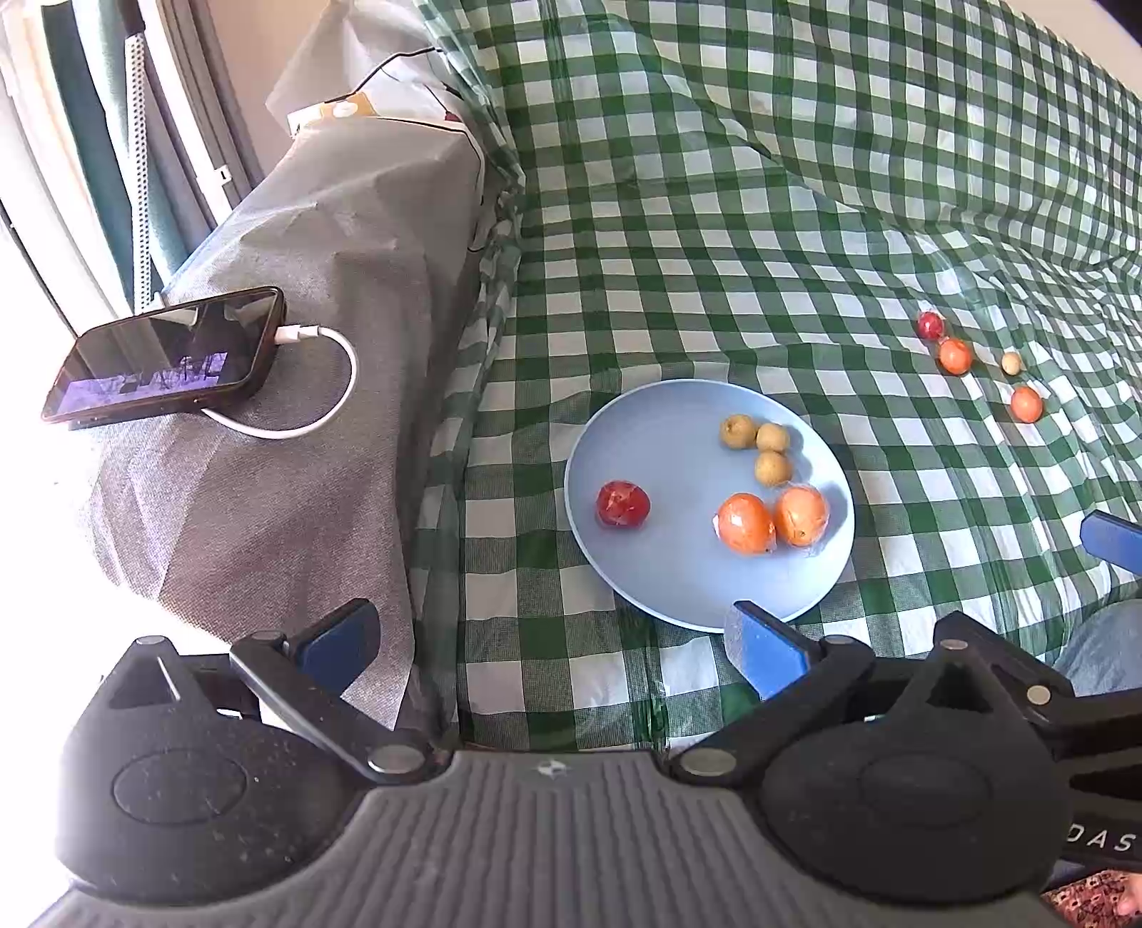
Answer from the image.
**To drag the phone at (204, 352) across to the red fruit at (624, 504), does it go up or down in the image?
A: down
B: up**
A

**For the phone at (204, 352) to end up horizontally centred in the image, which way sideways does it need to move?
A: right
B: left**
A

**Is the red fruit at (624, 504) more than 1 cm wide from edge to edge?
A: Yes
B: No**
A

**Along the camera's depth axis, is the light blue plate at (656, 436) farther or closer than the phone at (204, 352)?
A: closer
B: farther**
B

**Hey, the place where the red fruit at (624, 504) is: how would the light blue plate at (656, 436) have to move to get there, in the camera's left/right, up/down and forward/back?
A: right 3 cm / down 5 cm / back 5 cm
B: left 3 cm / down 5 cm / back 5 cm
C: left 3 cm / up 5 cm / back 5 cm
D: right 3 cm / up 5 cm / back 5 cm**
B

